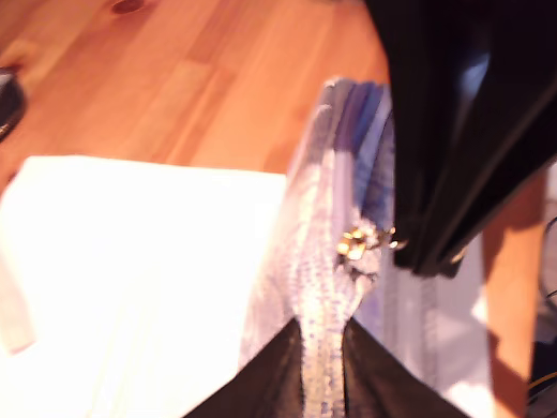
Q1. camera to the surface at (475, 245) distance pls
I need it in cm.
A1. 28.8 centimetres

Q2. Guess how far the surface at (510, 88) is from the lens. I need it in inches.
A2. 4.3 inches

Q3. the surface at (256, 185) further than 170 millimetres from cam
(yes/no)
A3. Yes

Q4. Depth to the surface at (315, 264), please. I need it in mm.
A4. 135 millimetres

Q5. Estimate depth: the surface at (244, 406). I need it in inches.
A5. 3.3 inches

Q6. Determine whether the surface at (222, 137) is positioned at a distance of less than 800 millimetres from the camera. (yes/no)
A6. Yes

